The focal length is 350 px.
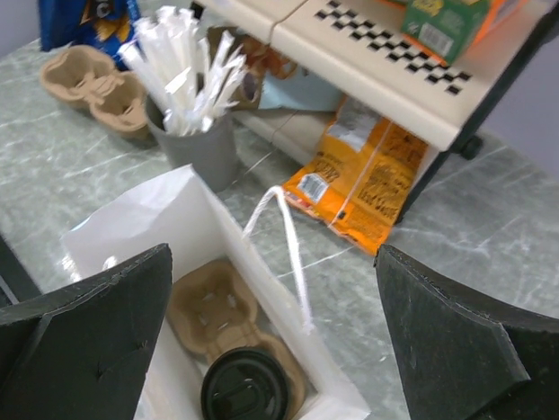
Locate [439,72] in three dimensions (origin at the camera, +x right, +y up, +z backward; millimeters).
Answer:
(171, 148, -373)

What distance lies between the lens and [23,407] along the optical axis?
0.231ft

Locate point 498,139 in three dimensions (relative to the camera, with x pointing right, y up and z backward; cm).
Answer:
(38.8, 12.4, -61.3)

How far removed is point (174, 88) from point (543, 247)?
1.915ft

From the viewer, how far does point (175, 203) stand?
11.67 inches

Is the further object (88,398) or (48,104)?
(48,104)

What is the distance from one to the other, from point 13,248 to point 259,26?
473mm

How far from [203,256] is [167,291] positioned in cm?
30.0

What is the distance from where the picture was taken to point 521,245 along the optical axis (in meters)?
0.54

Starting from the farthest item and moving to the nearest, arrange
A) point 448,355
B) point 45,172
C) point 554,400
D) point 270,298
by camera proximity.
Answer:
point 45,172 → point 270,298 → point 448,355 → point 554,400

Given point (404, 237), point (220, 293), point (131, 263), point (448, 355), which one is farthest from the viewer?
point (404, 237)

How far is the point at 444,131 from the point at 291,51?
0.19 m

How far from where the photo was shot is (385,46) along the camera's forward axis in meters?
0.39

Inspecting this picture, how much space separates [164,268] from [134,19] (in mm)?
638

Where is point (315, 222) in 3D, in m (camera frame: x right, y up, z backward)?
(0.056, -0.019, -0.548)

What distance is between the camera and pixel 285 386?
1.133ft

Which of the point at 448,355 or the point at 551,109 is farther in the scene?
the point at 551,109

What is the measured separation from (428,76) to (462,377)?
0.36 m

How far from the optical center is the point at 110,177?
575 millimetres

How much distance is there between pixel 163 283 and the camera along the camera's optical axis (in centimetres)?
13.9

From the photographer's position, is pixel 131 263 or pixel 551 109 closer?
pixel 131 263

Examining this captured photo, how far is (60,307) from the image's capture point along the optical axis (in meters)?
0.08

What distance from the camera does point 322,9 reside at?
40.8 cm
